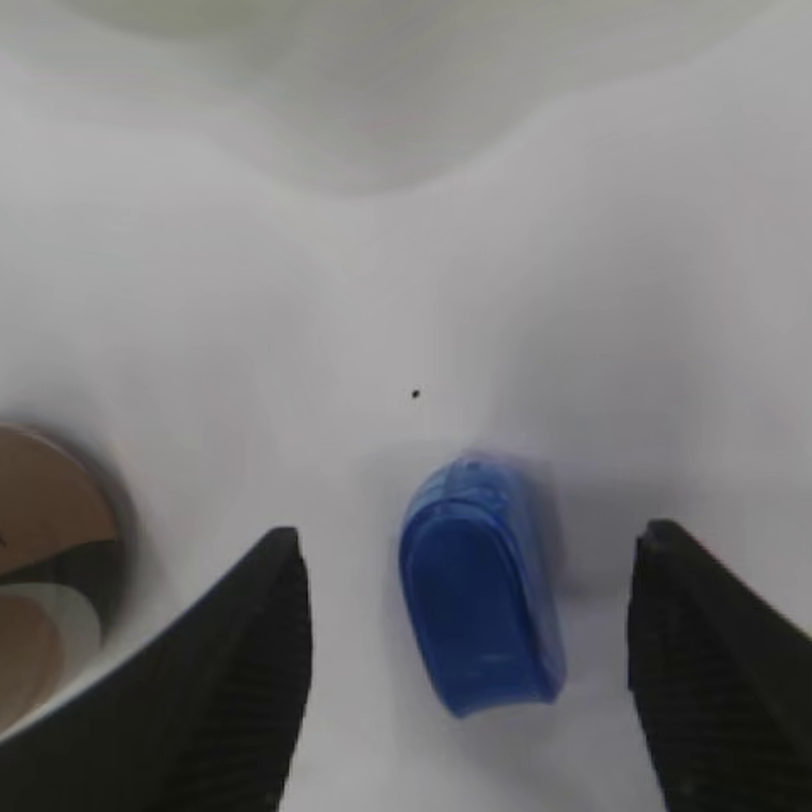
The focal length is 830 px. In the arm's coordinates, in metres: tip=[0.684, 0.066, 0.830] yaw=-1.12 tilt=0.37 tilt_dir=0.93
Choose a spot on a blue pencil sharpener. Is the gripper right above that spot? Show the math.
Blue pencil sharpener: pixel (481, 581)
Spot straight below the gripper: (465, 546)
Gap right in the picture: about 0.002 m
Gap up in the picture: about -0.005 m
Picture right, in the arm's axes = (cos(yaw), sin(yaw)) = (cos(-1.12), sin(-1.12)) = (0.436, -0.900)
Picture up, in the arm's axes = (-sin(yaw), cos(yaw)) = (0.900, 0.436)
Move = gap right * picture right + gap up * picture up = 0.002 * (0.436, -0.900) + (-0.005) * (0.900, 0.436) = (-0.004, -0.004) m
Target = tip + move = (0.684, 0.066) + (-0.004, -0.004) = (0.680, 0.062) m
Length of the move = sqrt((-0.004)^2 + (-0.004)^2) = 0.006 m
Lined up (within 0.02 m)? 0.006 < 0.02, so yes
